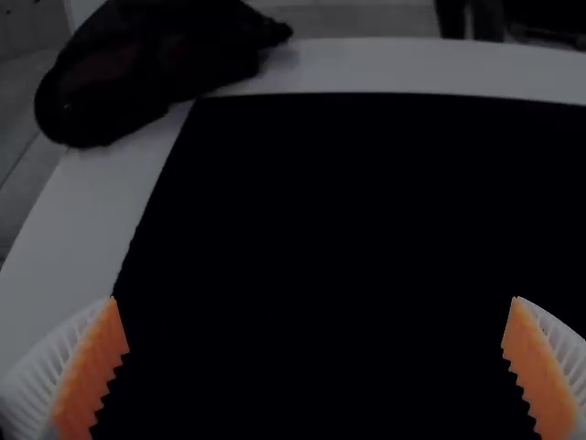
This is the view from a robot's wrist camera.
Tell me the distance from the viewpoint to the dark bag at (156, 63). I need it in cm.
I'd say 67.5cm.

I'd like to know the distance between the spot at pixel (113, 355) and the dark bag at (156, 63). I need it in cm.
About 65.3cm.

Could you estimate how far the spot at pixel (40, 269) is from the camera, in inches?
Looks like 20.9in.

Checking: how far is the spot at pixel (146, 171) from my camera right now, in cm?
Roughly 65.6cm from the viewpoint.

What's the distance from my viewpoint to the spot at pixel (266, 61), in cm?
Roughly 87.5cm from the viewpoint.

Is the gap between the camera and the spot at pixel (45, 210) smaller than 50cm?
no

